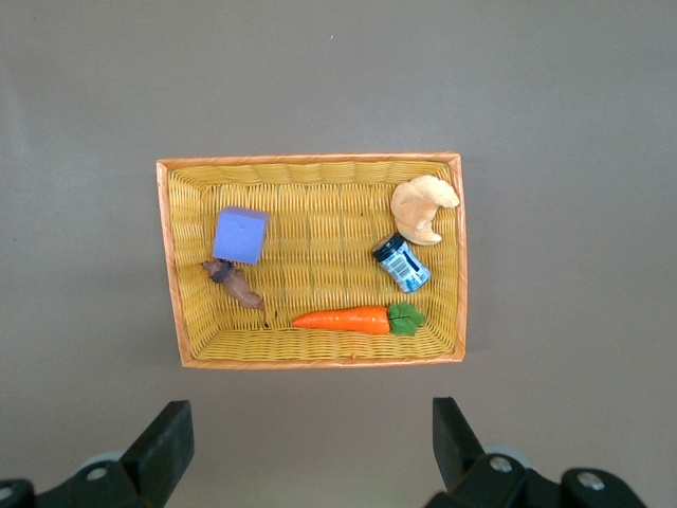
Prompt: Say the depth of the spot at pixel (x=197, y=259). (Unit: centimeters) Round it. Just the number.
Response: 58

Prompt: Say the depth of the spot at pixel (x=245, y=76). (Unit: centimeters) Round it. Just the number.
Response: 57

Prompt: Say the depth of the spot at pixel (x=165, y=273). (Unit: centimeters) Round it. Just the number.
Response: 61

